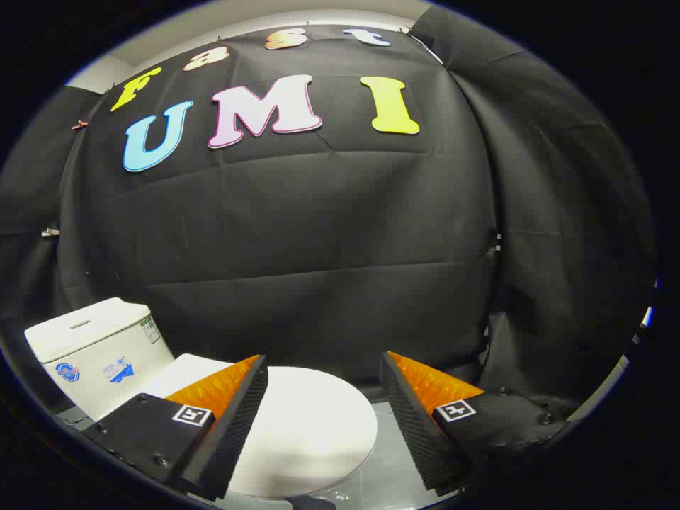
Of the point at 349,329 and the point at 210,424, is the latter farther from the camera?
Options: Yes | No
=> No
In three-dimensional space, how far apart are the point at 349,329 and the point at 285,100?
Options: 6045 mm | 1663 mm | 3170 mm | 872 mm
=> 872 mm
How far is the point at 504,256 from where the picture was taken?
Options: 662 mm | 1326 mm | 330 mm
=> 662 mm
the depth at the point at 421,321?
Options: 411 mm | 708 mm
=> 708 mm
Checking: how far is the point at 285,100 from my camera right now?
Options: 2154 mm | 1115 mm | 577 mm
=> 577 mm
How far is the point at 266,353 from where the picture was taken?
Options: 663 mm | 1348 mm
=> 663 mm
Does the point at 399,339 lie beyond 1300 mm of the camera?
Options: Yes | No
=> No
